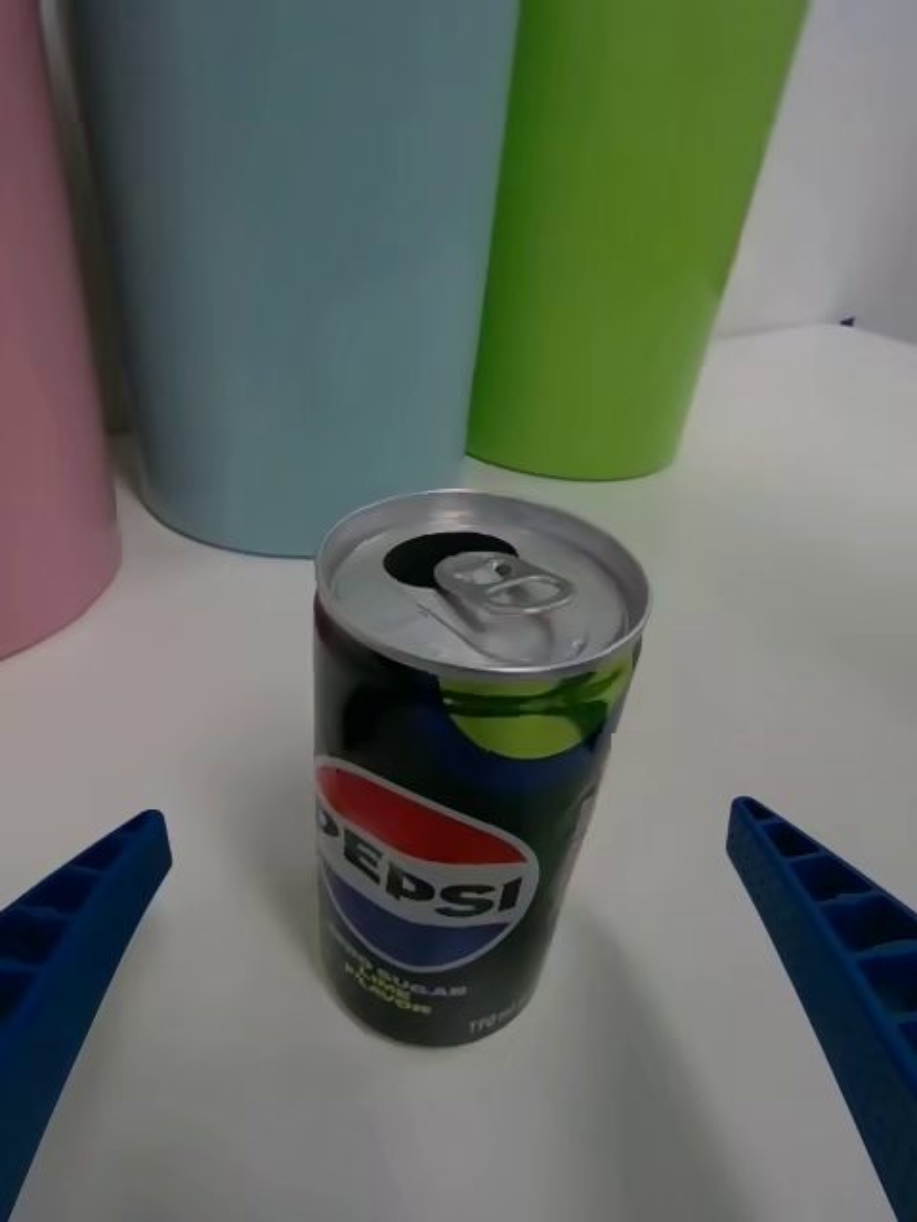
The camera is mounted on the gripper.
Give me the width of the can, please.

Looks like 4.9 centimetres.

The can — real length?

It's 11.0 centimetres long.

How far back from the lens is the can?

Estimated at 10.6 centimetres.

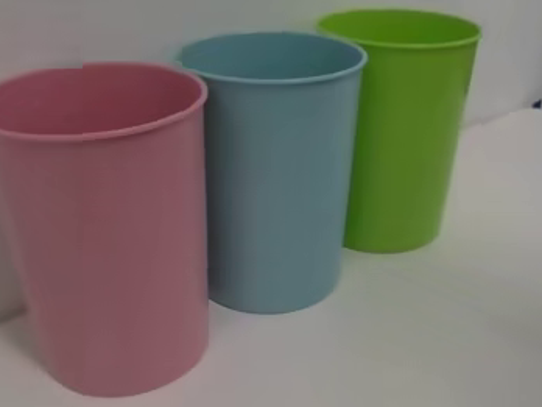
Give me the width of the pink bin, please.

Looks like 14.7 centimetres.

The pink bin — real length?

It's 26.7 centimetres long.

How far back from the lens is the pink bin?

Estimated at 40.7 centimetres.

